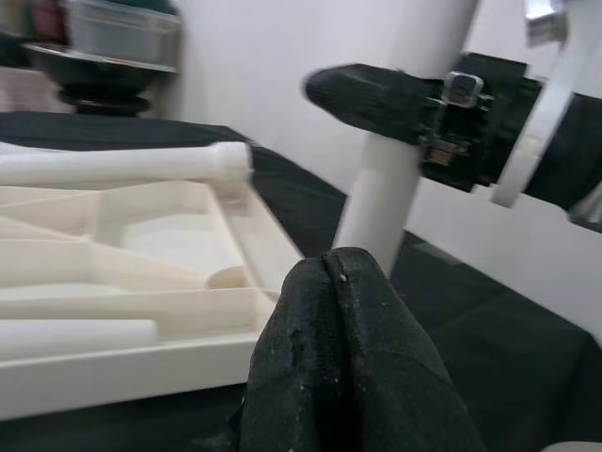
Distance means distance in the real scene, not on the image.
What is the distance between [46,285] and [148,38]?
94.0 centimetres

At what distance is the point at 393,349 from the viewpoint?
6.0 cm

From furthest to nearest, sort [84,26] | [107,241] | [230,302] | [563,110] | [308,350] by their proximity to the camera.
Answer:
[84,26] > [107,241] > [230,302] > [563,110] > [308,350]

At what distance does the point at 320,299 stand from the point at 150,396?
0.15 metres

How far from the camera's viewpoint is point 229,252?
0.31 meters

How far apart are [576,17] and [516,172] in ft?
0.18

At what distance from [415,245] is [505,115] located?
352 mm

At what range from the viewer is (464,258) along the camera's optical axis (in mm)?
471

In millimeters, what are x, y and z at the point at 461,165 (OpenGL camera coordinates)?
(67, 26, -164)

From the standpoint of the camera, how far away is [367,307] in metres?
0.07

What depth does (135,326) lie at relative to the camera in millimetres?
196

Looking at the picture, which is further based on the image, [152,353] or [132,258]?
[132,258]

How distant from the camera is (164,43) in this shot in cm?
100.4

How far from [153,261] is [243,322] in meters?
0.08

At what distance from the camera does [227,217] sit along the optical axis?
38.7 centimetres

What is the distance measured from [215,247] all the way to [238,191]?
106mm

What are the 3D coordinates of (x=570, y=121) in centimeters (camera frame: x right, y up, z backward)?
(10.2, 4.1, -14.6)

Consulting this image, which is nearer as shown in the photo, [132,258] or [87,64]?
[132,258]

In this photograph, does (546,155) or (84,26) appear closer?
(546,155)

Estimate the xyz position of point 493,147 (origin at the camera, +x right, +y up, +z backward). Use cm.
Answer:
(7.6, 3.2, -15.5)

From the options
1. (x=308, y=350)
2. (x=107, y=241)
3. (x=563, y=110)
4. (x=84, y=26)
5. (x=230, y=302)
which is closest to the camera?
(x=308, y=350)

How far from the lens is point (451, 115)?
0.16 m

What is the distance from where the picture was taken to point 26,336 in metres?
0.17
